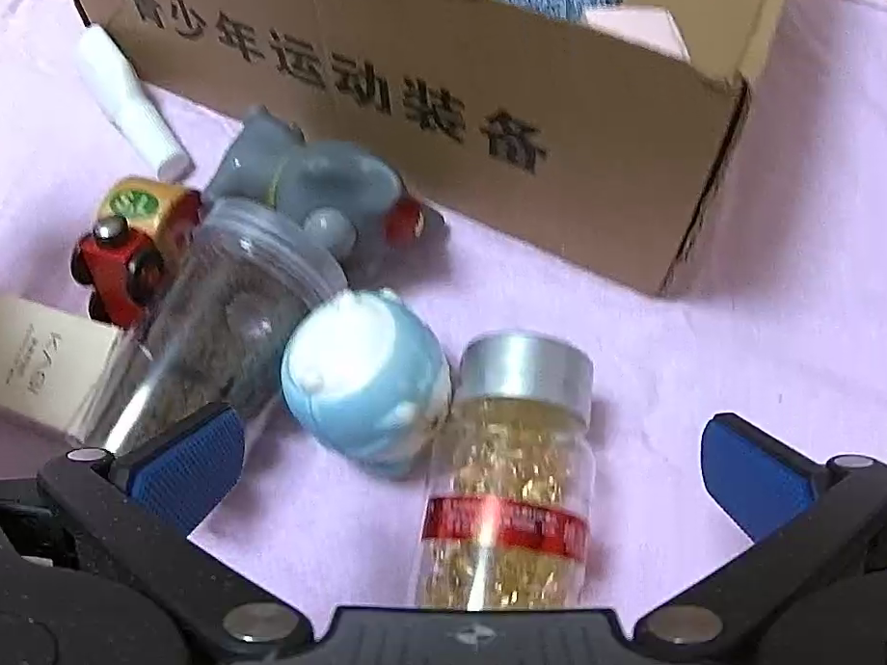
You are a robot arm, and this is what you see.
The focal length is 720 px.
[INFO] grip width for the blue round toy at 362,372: 4.7 cm.
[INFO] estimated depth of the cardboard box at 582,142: 20.4 cm.
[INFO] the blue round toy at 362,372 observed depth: 18.1 cm.
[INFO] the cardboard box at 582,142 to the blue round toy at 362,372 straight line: 8.9 cm.
